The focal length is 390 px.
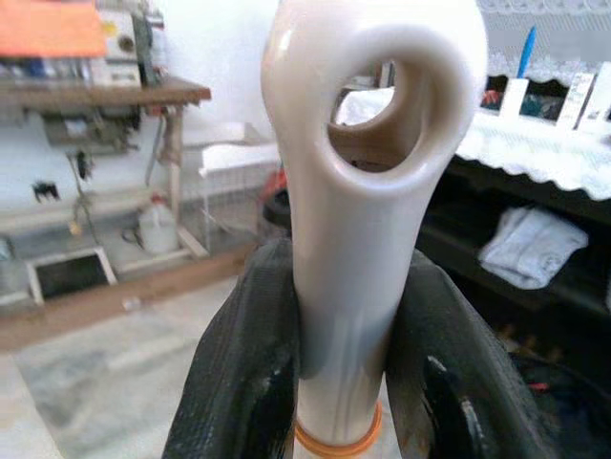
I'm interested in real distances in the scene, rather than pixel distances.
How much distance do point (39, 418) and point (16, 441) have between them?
0.06 m

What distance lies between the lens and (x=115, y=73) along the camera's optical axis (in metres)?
1.18

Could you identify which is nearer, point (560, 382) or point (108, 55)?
point (560, 382)

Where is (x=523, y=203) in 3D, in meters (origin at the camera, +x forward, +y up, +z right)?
(0.959, 0.058, 0.527)

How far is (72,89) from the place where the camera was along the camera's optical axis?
108.4cm

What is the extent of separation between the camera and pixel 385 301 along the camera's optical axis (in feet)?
0.22

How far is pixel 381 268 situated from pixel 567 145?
3.060 feet

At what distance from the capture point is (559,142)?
82.1 cm

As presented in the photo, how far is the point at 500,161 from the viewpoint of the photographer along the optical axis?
35.55 inches

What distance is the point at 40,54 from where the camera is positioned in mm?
1053

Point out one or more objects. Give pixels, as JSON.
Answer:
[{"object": "broom handle", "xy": [368, 183]}]

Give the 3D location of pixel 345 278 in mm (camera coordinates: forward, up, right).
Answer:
(64, -9, 6)

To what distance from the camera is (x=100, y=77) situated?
45.60 inches

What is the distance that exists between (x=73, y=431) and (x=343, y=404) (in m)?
1.08

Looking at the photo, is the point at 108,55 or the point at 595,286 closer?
the point at 595,286

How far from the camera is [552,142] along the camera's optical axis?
0.83m

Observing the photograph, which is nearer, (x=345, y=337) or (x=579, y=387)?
(x=345, y=337)

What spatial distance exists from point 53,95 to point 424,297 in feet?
4.01
